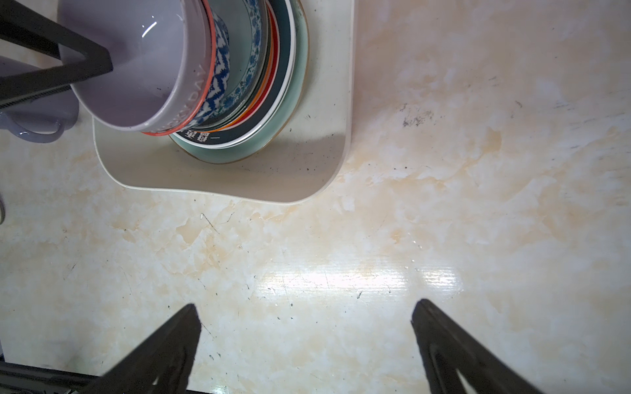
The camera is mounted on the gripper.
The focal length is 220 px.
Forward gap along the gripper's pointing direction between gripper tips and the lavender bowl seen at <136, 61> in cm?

14.7 centimeters.

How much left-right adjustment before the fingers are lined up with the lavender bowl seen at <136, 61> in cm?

13.9 centimeters left.

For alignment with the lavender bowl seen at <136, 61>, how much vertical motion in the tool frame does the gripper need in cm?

9.3 centimeters up.

